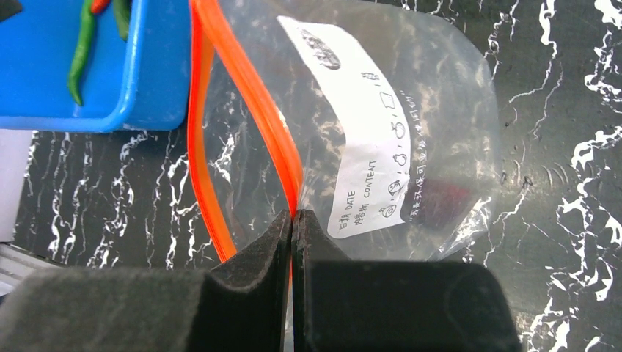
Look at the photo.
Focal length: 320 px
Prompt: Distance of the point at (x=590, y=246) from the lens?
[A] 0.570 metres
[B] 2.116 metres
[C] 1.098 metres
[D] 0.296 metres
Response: [D] 0.296 metres

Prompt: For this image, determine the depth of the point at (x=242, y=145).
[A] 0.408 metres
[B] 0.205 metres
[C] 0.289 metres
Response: [A] 0.408 metres

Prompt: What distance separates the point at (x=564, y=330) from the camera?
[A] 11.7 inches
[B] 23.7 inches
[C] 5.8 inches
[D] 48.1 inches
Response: [A] 11.7 inches

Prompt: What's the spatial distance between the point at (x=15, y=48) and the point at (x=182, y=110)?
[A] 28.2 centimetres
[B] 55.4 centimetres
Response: [A] 28.2 centimetres

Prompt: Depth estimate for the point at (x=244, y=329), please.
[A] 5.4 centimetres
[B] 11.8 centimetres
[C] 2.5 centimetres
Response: [A] 5.4 centimetres

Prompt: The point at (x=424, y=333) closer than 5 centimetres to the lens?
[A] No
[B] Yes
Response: [B] Yes

